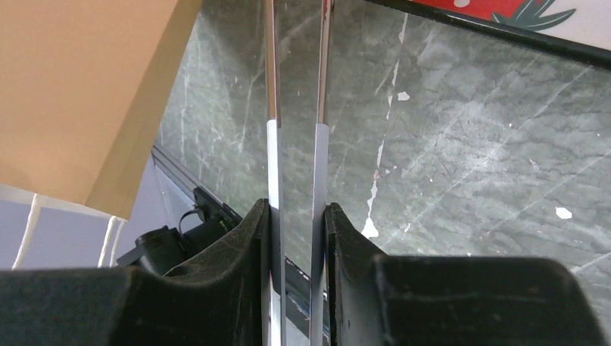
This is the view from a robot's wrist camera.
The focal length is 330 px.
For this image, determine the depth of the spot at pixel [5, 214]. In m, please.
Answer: 0.557 meters
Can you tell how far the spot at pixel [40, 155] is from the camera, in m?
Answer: 0.124 meters
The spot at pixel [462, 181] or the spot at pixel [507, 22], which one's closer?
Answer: The spot at pixel [507, 22]
